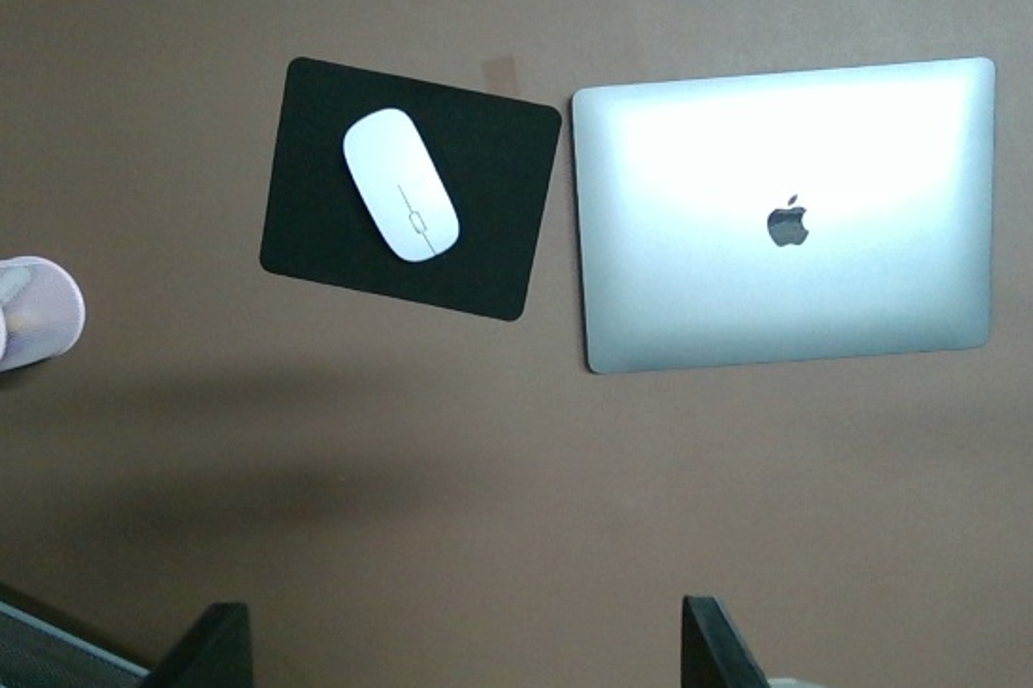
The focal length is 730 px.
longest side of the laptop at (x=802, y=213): 30.1 centimeters.
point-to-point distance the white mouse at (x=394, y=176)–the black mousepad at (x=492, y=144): 7.7 centimeters.
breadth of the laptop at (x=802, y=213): 21.0 centimeters.
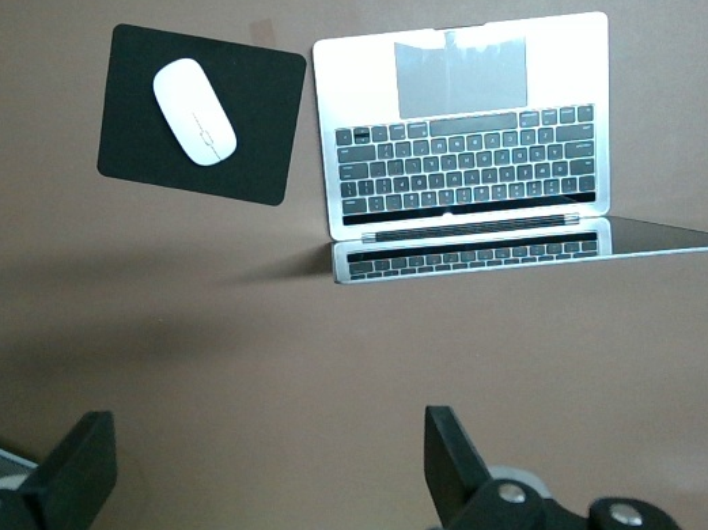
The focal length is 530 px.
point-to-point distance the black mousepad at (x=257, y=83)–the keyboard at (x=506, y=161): 27.4 centimeters.
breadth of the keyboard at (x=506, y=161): 10.0 centimeters.
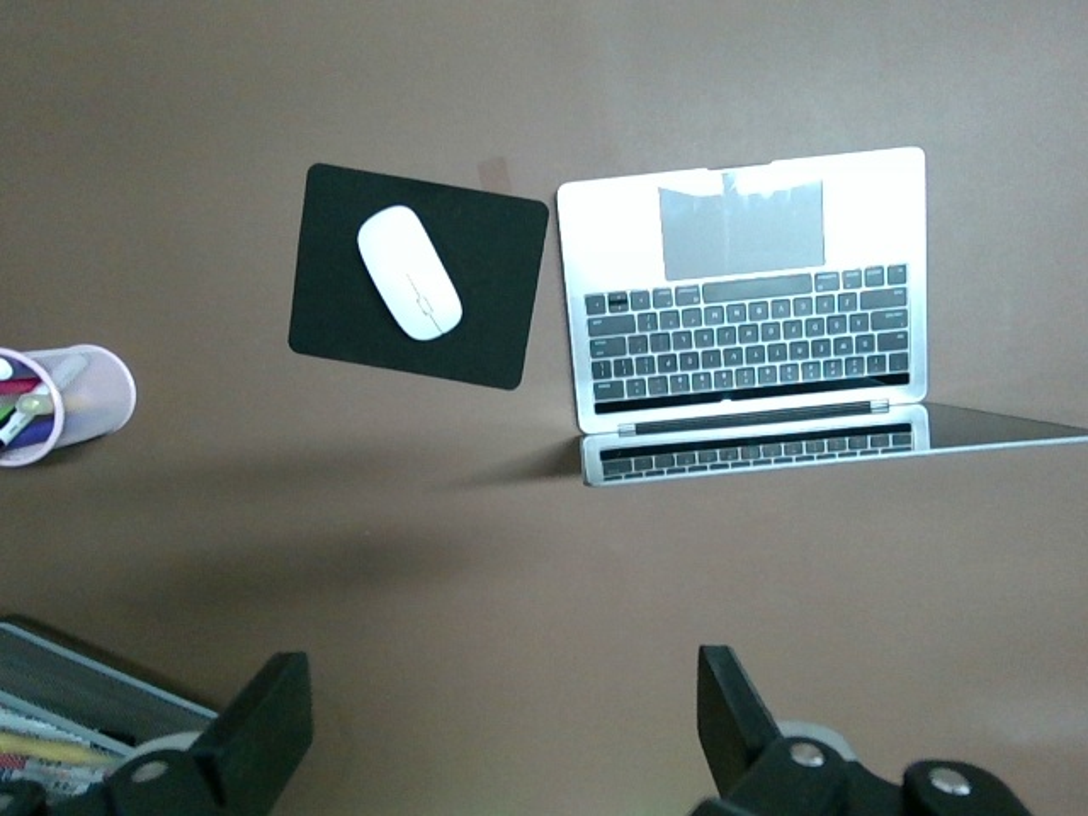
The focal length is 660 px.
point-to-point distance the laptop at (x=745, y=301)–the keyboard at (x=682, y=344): 6.3 centimeters.
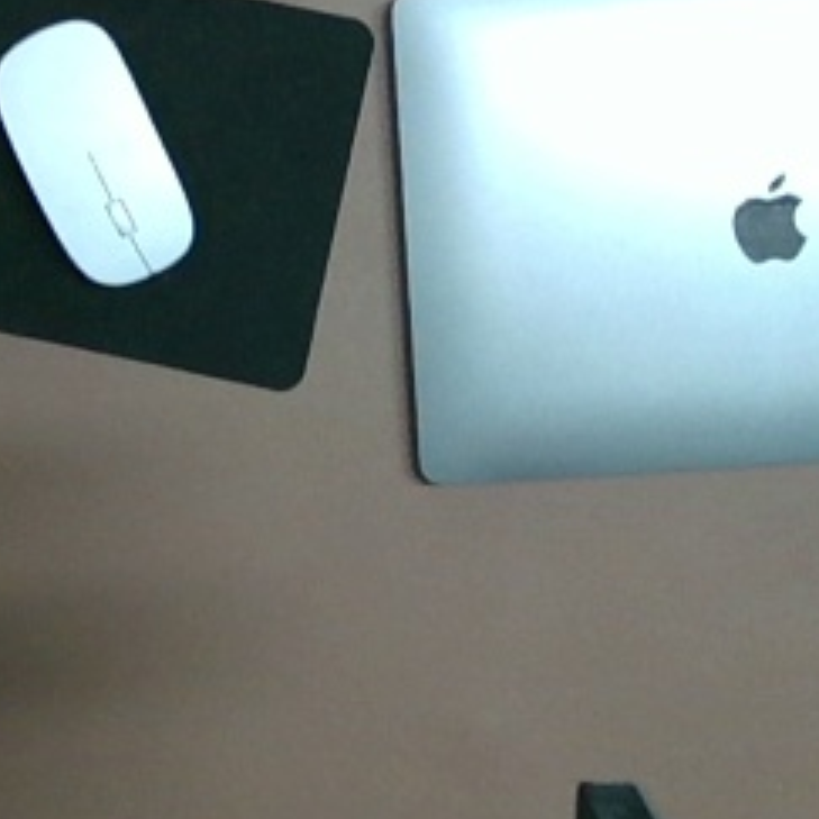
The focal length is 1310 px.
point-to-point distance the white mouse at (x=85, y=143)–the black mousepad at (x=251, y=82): 7.5 centimeters.
